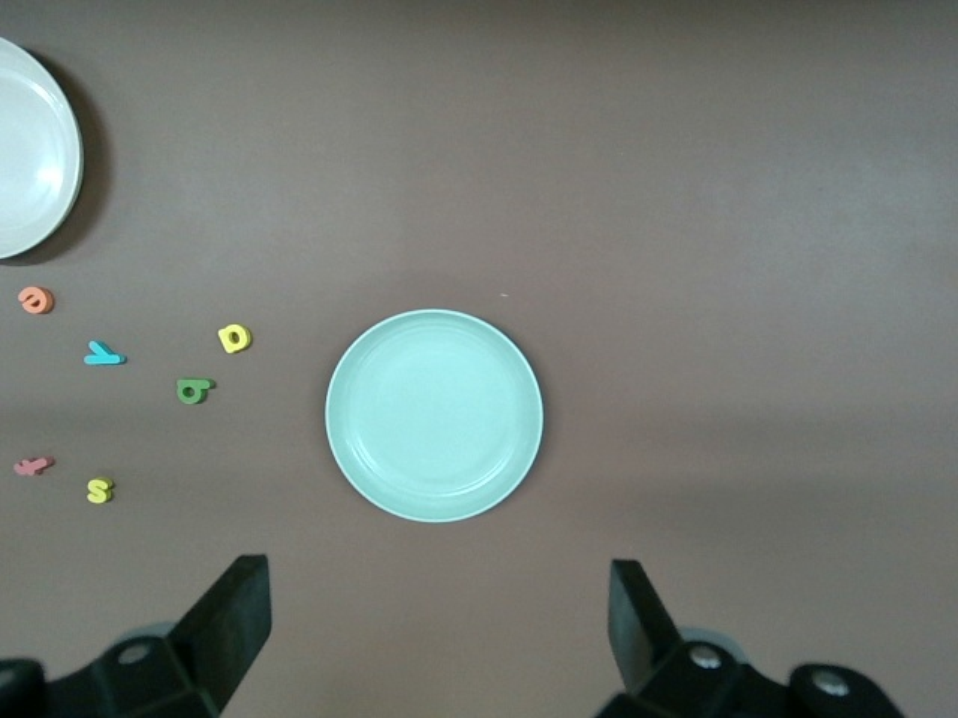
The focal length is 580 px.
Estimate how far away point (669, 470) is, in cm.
55.1
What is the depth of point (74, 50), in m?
0.525
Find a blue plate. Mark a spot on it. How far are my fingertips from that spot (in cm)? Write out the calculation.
Where the fingertips would meet: pixel (444, 572), depth ≈ 16.4 cm
Blue plate: pixel (434, 400), depth ≈ 54.6 cm
Forward = object depth − fingertip depth = 54.6 − 16.4 = 38.2 cm
Right of the fingertips ≈ -3.4 cm
Down from the fingertips ≈ -2.3 cm
Straight-line distance = √(forward² + right² + down²) = √(38.2² + (-3.4)² + (-2.3)²) = 38.4 cm
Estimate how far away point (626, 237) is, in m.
0.527
